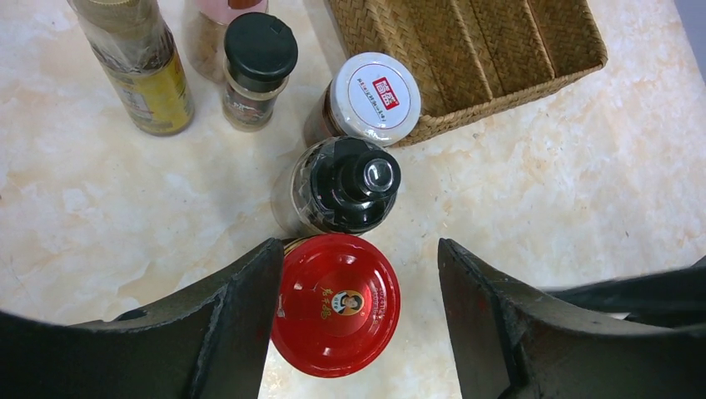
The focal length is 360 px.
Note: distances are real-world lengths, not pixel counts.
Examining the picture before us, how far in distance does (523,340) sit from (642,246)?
50.1 cm

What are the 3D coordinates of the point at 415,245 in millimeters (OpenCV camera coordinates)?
(53, 43, 337)

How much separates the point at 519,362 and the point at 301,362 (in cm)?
10.9

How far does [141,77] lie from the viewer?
0.180 meters

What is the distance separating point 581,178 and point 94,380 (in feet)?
1.599

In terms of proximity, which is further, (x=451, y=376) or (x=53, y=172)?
(x=451, y=376)

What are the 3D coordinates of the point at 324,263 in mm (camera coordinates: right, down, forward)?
(-16, 29, 165)

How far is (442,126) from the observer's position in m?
0.309

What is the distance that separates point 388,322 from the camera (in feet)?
0.571

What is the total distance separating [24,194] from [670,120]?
72.6cm

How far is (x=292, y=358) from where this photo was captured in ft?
0.516

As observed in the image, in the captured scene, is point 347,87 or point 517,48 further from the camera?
point 517,48

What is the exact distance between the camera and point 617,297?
0.176m

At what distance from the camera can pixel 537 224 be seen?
15.50 inches

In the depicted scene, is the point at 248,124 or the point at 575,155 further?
the point at 575,155

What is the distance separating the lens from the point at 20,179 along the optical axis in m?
0.238

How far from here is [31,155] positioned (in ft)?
0.792

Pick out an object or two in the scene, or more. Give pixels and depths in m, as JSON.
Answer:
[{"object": "wicker tray", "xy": [499, 50], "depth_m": 0.384}]
